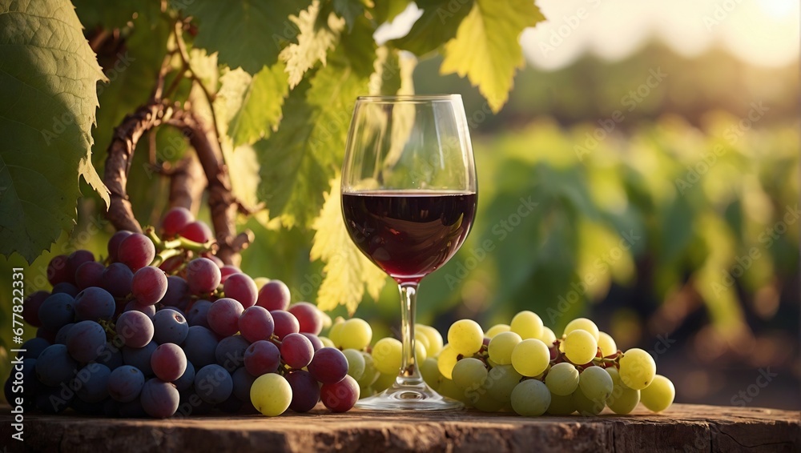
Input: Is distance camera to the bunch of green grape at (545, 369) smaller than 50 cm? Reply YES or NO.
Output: NO
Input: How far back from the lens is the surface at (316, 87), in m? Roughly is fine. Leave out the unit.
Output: 0.94
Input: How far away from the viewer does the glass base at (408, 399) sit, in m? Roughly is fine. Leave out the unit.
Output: 0.82
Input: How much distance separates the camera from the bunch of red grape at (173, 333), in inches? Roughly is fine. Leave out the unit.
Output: 31
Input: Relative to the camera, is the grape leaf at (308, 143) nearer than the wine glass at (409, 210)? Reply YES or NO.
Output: NO
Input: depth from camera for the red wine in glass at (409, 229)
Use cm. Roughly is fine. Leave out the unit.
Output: 82
